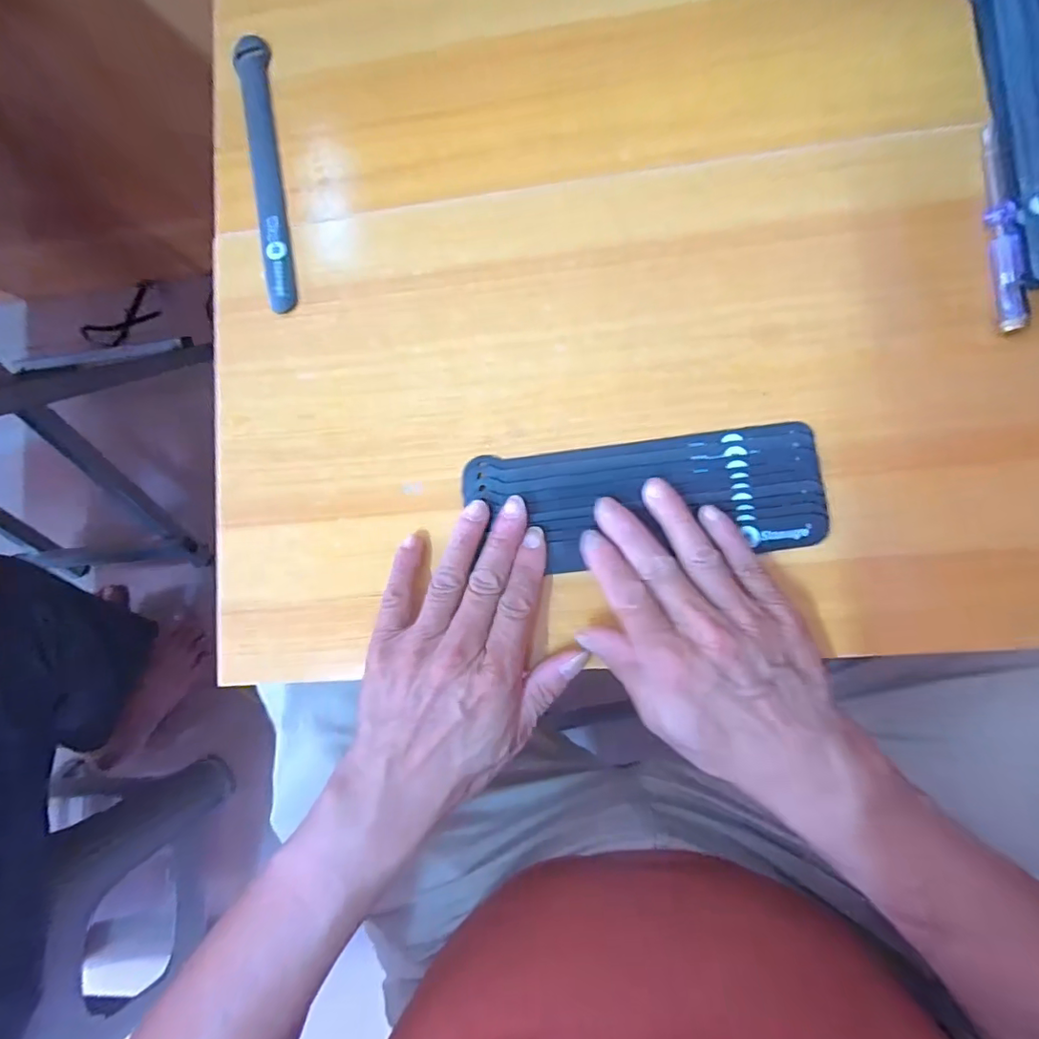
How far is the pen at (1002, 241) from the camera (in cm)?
29.2
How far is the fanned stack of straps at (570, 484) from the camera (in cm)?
31.5
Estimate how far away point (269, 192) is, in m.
0.359
